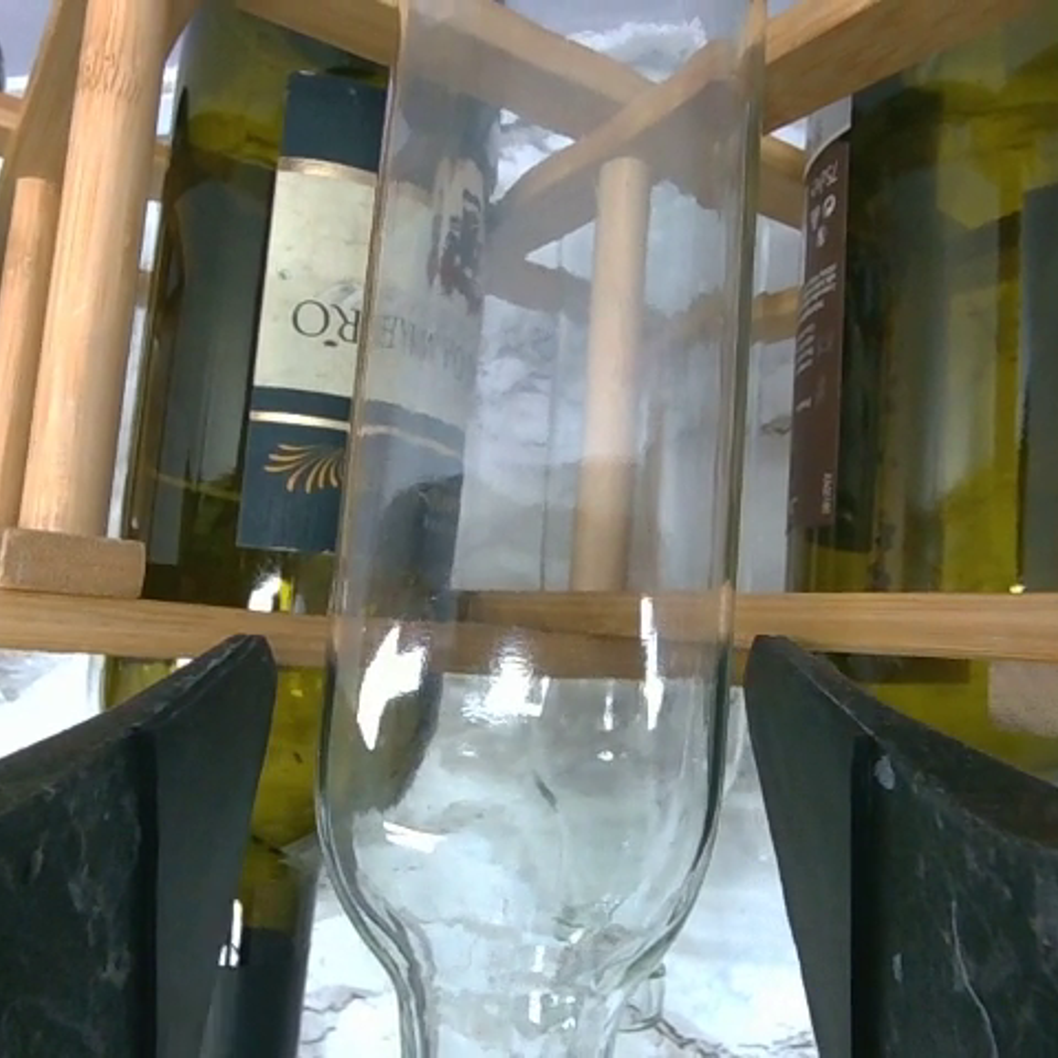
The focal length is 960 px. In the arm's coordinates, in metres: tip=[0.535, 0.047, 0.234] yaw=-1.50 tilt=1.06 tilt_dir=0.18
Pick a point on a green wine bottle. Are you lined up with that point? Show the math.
Green wine bottle: pixel (265, 203)
Spot straight below the gripper: (513, 656)
Gap right in the image ≈ -0.056 m
Gap up in the image ≈ 0.094 m
Image right, in the arm's axes = (cos(yaw), sin(yaw)) = (cos(-1.50), sin(-1.50)) = (0.071, -0.997)
Image up, in the arm's axes = (-sin(yaw), cos(yaw)) = (0.997, 0.071)
Move = gap right × image right + gap up × image up = -0.056 × (0.071, -0.997) + 0.094 × (0.997, 0.071) = (0.090, 0.063) m
Goal = tip + move = (0.535, 0.047) + (0.090, 0.063) = (0.625, 0.110) m
Distance to move = √(0.090² + 0.063²) = 0.110 m
Lined up (within 0.02 m)? 0.110 ≥ 0.02, so no
